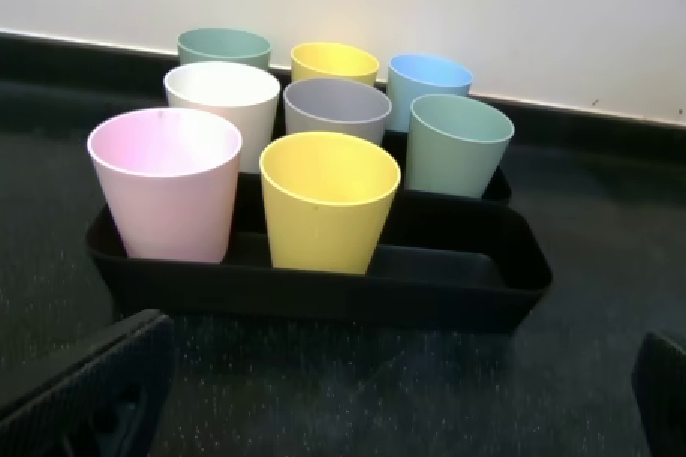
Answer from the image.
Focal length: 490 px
- If this photo were rotated 180 degrees, which side would the white cup seen at (x=231, y=89) be on, left or right?
- Right.
- Suppose the camera were aimed squarely at the yellow cup seen at (x=331, y=174). Which way, right or left, should it pan to center the pink cup seen at (x=165, y=149)?
- Left.
- Put a dot at the midpoint of the yellow cup seen at (x=331, y=174) and the pink cup seen at (x=165, y=149): is the yellow cup seen at (x=331, y=174) to the dot's left or right?
- Right.
